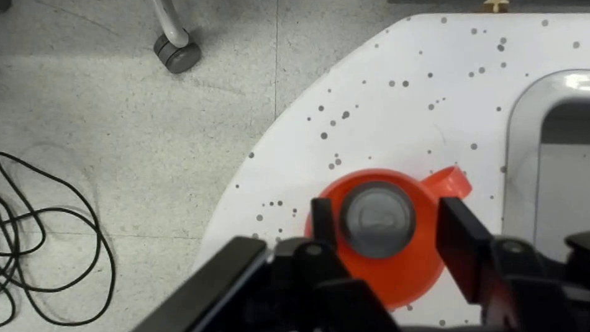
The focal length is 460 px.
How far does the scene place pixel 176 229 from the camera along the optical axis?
2.715 ft

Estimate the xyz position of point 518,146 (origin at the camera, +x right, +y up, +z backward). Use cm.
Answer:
(10.5, 0.9, -21.1)

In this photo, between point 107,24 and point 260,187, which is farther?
point 107,24

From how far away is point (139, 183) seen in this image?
0.832m

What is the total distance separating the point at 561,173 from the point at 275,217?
180 millimetres

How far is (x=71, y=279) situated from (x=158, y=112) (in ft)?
1.145

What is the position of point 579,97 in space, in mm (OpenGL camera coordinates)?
(132, 32, -206)

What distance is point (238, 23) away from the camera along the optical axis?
798 millimetres

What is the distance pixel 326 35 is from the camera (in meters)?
0.784

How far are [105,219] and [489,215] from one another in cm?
76.7

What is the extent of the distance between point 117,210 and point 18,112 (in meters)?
0.253

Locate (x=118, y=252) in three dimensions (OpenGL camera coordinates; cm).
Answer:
(-32.1, -15.9, -84.2)

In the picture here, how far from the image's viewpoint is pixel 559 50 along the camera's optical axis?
0.209m

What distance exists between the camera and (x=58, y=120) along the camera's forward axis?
84.5 centimetres

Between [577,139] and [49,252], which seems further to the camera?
[49,252]

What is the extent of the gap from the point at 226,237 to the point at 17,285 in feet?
2.669

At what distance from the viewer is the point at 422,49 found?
0.216 m

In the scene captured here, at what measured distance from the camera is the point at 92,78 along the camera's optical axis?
83.4 centimetres

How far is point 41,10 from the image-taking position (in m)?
0.836

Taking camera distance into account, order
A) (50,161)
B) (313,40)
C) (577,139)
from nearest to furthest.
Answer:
(577,139), (313,40), (50,161)

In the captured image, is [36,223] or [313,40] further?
[36,223]

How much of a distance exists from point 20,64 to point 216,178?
41.1 cm

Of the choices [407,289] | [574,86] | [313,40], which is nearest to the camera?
[407,289]
